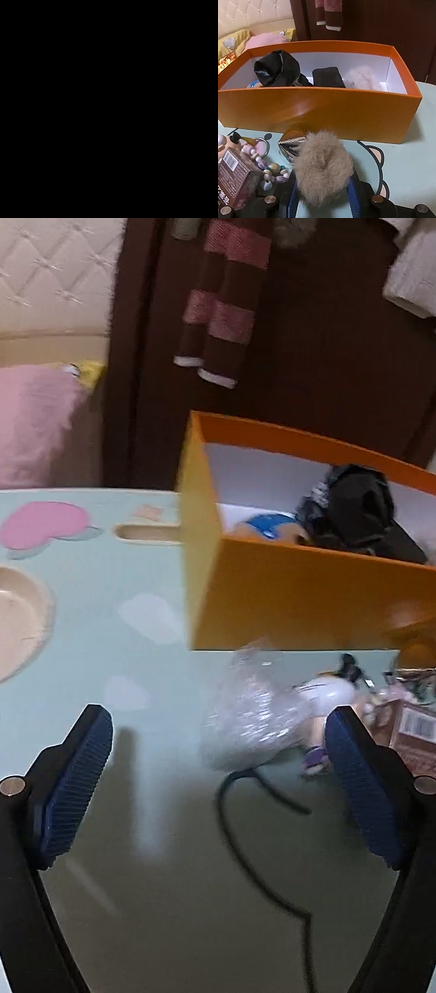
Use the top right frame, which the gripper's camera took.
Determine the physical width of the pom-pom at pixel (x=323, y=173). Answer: 42 millimeters or so.
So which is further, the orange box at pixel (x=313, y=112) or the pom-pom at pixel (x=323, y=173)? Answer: The more distant is the orange box.
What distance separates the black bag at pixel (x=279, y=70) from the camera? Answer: The black bag at pixel (x=279, y=70) sits about 156 millimeters away.
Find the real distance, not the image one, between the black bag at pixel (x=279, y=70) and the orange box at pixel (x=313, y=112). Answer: Around 68 millimeters, point to point.
